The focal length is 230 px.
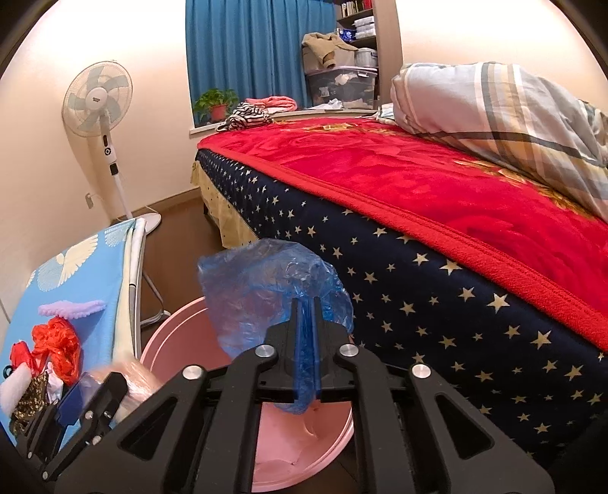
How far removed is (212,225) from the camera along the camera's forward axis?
123.4 centimetres

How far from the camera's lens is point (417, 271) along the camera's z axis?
14.6cm

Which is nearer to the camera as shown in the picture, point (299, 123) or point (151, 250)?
point (299, 123)

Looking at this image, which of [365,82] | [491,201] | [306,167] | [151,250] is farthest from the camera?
[365,82]

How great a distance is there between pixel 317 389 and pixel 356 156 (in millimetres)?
302

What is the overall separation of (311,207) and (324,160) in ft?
0.35

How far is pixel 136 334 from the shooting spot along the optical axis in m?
0.24

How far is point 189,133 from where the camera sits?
1.34m

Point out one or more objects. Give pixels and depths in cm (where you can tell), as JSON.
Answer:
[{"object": "red blanket", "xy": [380, 178], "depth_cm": 22.6}, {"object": "blue bag", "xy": [265, 281], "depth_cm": 13.5}, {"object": "bed", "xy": [418, 212], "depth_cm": 16.6}, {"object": "pedestal fan", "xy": [101, 102]}, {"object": "potted plant", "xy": [214, 104], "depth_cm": 146.6}]

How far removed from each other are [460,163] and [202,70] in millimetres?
2339

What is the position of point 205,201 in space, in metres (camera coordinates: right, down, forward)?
(-0.422, -0.206, 0.927)

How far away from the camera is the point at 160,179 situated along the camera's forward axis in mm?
1361

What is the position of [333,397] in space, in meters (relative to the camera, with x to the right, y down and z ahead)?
(0.010, 0.048, 0.064)

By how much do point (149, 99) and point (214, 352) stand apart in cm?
161.0

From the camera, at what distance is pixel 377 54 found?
1758 millimetres

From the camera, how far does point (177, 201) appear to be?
1.50m

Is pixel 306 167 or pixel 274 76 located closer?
pixel 306 167

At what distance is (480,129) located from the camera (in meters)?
0.31
